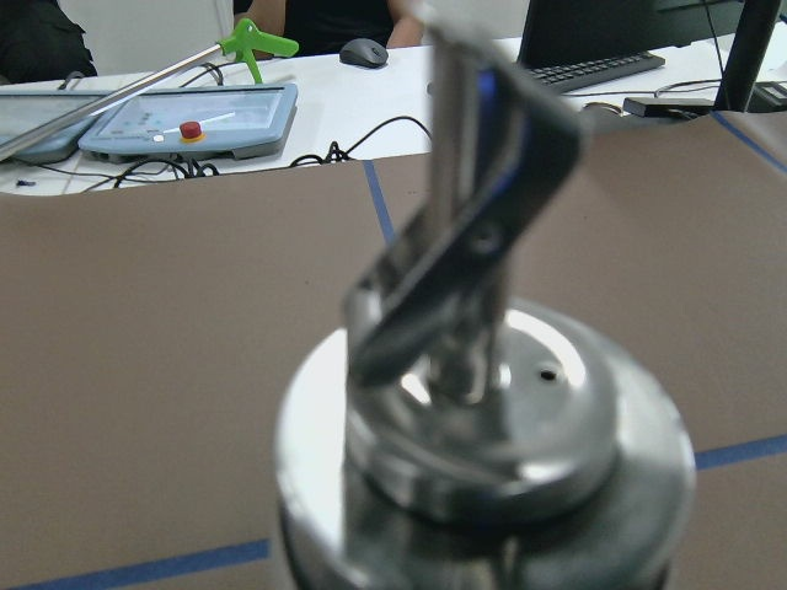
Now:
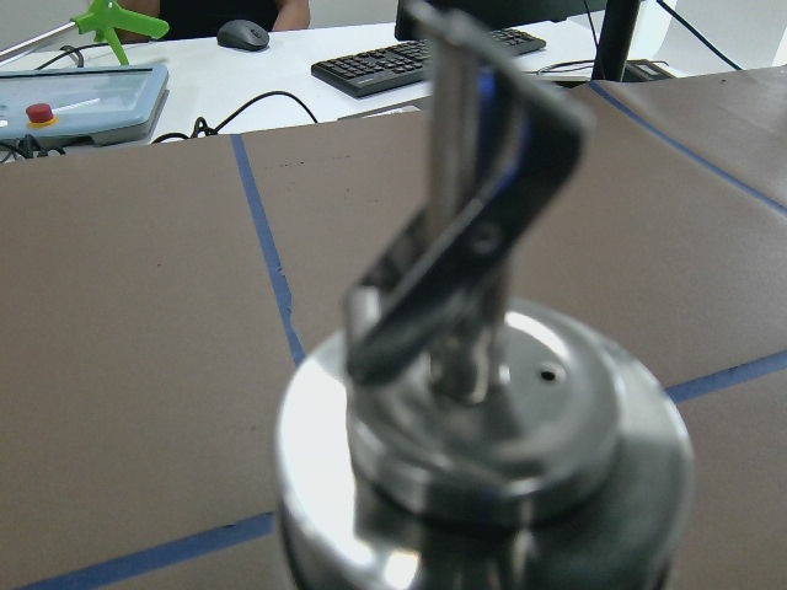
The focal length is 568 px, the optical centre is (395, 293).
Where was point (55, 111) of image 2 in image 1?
[203, 128]
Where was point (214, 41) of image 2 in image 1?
[336, 58]
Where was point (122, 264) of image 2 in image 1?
[275, 281]
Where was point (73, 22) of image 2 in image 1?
[218, 45]
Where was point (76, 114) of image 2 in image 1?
[220, 131]
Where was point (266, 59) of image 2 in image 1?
[384, 77]
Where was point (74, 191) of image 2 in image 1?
[231, 210]
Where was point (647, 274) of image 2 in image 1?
[766, 320]
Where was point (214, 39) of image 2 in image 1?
[336, 57]
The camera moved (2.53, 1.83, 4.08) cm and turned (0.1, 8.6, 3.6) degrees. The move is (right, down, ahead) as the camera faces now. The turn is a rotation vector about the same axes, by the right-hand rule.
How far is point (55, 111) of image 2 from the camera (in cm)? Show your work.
Match in image 1: (203, 128)
Lens distortion: small
Corrected for the turn = (203, 128) rotated by (-0.1, -8.6, -3.6) degrees = (91, 134)
Parallax in x = 91 - 55 = 36 px
Pixels from centre = 91 - 395 = -304 px
Depth = (focal length * move right - pixels from centre * move ahead) / parallax = (568 * 2.53 - (-304) * 4.08) / 36 = (1437.04 - (-1240.32)) / 36 = 2677.36 / 36 = 74.4 cm
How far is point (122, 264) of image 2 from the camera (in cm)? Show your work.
Match in image 1: (275, 281)
Lens distortion: small
Corrected for the turn = (275, 281) rotated by (-0.1, -8.6, -3.6) degrees = (182, 292)
Parallax in x = 182 - 122 = 60 px
Pixels from centre = 182 - 395 = -213 px
Depth = (focal length * move right - pixels from centre * move ahead) / parallax = (568 * 2.53 - (-213) * 4.08) / 60 = (1437.04 - (-869.04)) / 60 = 2306.08 / 60 = 38.4 cm
